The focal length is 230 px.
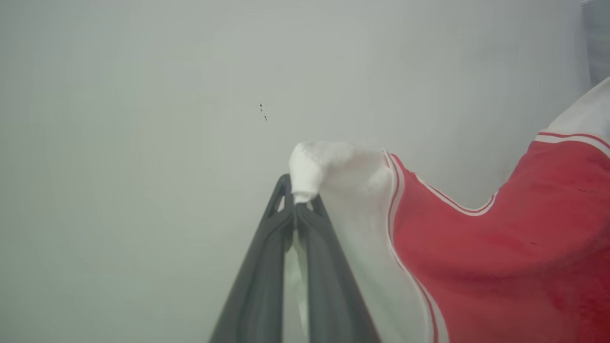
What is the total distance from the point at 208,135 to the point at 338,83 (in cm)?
32.0

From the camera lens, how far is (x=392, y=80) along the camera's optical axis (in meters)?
0.565

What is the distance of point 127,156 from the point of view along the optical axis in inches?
18.93

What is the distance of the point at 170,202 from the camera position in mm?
506

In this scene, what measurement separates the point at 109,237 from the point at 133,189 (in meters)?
0.119

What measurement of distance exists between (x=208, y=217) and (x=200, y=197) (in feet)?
0.164

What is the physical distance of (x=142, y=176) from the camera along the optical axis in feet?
1.604

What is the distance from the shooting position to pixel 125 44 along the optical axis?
454 mm

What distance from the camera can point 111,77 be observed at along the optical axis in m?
0.456

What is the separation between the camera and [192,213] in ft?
1.704

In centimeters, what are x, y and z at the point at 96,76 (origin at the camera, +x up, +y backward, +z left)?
(17.5, -45.1, 41.5)

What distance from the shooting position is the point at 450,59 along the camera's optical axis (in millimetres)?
574

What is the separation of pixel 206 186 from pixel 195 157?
68 millimetres

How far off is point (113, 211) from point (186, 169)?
0.176 metres

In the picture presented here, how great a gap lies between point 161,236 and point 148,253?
0.159ft

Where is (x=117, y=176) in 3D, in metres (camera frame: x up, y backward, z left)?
(-0.025, -0.480, 0.391)

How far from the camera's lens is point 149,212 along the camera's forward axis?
0.500 metres

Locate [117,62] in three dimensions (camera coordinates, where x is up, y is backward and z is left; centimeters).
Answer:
(20.6, -45.6, 37.4)
